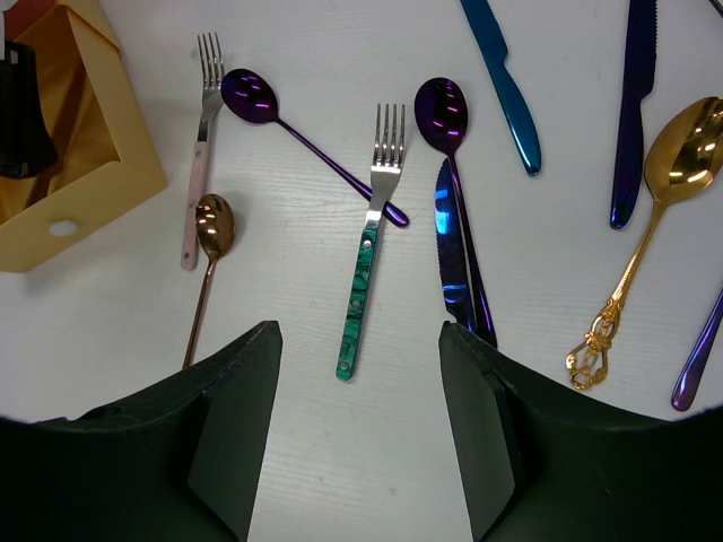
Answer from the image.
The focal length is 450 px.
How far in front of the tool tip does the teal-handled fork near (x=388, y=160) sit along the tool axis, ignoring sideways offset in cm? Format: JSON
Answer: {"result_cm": 21.4}
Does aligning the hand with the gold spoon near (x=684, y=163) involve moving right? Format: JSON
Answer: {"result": true}
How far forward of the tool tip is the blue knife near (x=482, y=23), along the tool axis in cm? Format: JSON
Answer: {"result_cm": 29.6}
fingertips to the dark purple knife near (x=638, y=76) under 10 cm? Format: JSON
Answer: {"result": false}
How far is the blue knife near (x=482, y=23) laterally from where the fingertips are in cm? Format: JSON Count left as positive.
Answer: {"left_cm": -9.7}
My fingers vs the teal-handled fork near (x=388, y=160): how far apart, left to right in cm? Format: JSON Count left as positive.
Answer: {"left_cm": -2.2}
